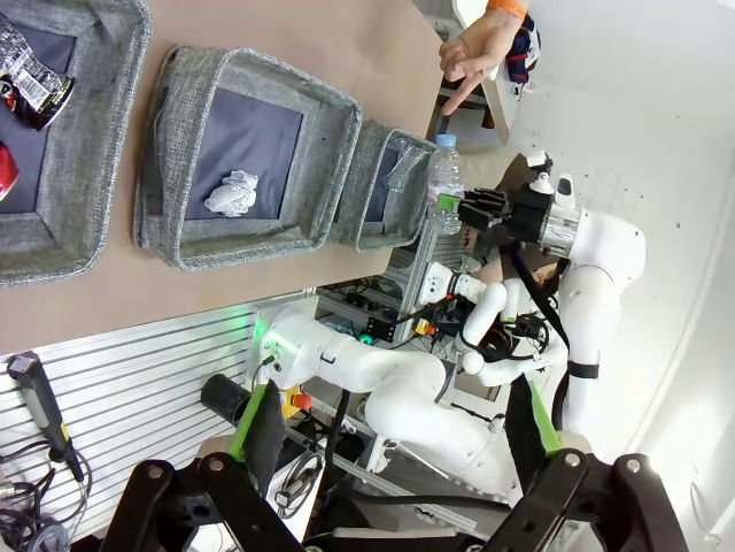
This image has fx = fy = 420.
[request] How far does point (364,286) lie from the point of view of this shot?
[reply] About 2.444 meters from the camera.
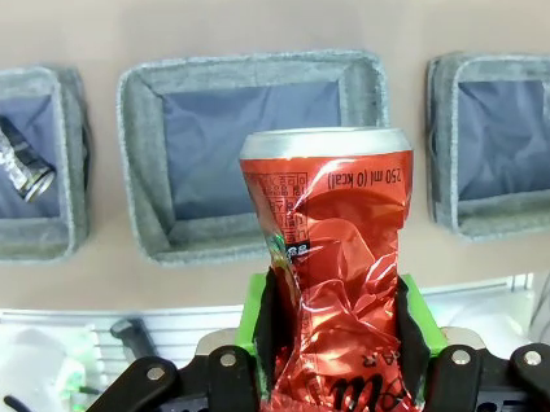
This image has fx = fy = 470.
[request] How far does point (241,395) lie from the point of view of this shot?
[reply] About 0.097 meters from the camera.
